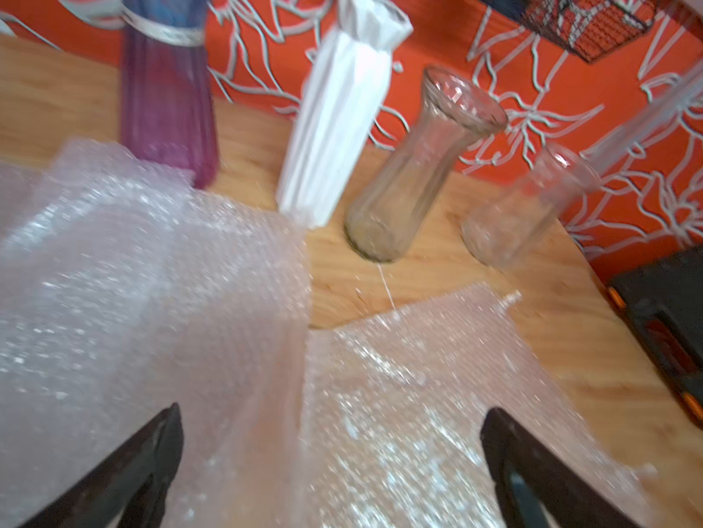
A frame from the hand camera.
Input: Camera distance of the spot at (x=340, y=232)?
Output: 0.423 metres
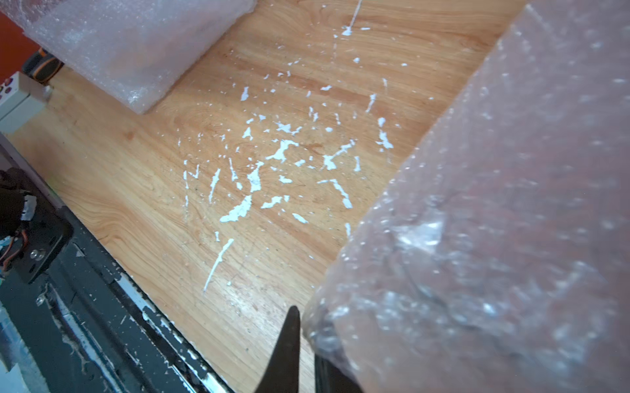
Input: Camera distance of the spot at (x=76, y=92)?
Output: 0.371 metres
